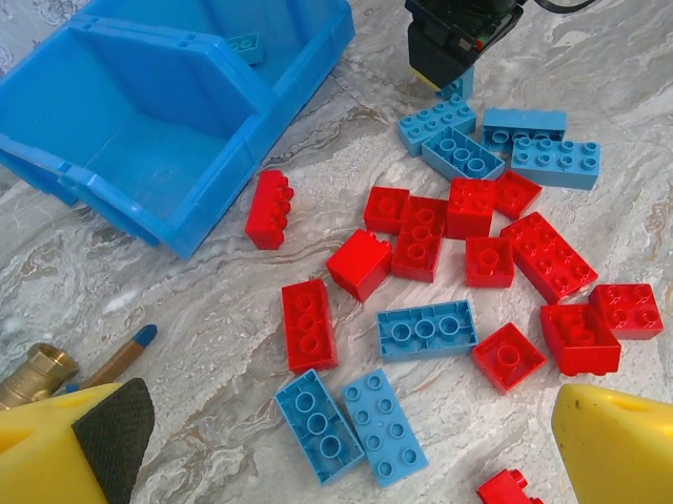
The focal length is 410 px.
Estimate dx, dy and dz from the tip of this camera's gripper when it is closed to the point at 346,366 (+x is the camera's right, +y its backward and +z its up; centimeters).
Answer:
(0.2, -20.4, -4.7)

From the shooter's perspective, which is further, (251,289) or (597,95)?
(597,95)

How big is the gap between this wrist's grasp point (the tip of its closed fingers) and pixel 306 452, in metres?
0.18

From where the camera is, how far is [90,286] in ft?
1.26

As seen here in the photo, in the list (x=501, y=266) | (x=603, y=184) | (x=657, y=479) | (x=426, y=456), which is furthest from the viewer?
(x=603, y=184)

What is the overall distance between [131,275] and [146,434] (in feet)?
1.06

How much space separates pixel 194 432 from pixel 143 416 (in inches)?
9.22

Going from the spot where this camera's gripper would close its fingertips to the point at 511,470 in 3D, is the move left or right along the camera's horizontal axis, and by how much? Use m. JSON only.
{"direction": "right", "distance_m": 0.093}

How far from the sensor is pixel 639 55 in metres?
0.38

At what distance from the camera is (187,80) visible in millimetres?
380

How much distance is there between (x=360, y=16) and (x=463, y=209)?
34.0cm

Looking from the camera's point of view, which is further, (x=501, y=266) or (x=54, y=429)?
(x=501, y=266)

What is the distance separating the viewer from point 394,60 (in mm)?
450

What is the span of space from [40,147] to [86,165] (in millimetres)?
51

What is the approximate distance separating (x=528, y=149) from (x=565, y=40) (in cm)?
16.9

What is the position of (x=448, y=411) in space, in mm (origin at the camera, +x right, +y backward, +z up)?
(70, -268, -104)

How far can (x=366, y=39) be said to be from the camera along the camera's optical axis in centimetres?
48.0

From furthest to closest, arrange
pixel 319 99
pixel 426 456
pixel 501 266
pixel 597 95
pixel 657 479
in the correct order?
pixel 319 99
pixel 597 95
pixel 501 266
pixel 426 456
pixel 657 479

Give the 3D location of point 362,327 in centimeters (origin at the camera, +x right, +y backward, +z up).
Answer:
(1.5, -30.9, -5.6)

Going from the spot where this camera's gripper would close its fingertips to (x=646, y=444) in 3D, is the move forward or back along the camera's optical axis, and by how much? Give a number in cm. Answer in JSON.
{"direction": "back", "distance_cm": 2.8}

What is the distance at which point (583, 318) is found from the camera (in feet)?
0.88

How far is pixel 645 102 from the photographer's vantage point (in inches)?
13.95

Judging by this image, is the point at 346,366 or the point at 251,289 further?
the point at 251,289

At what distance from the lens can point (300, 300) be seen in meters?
0.31

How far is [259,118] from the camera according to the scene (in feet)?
1.20

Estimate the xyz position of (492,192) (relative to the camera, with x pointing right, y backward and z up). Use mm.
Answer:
(109, -298, 43)

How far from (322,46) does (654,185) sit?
315 millimetres
